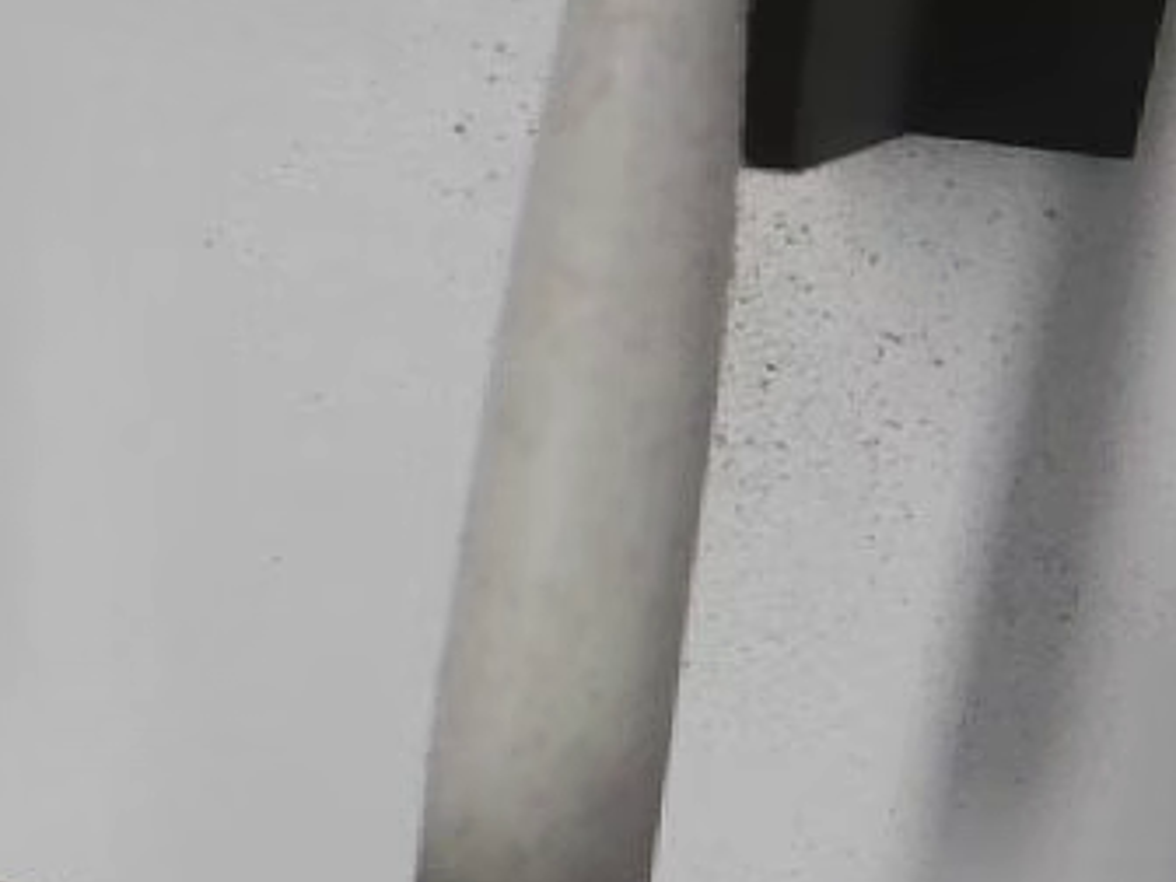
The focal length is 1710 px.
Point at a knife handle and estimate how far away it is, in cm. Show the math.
Location: (582, 544)
Endpoints: (457, 581), (686, 612)
Size in pixels = sqrt((686 - 457)**2 + (612 - 581)**2) = 231 px
Real size ~ 1.8 cm
Depth = focal length * real size / size in pixels = 1710 * 1.8 / 231 = 13.3 cm
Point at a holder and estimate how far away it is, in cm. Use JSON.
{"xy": [950, 33], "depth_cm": 23.6}
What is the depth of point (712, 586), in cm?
27.6
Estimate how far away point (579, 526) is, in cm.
12.2
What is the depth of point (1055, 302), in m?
0.246
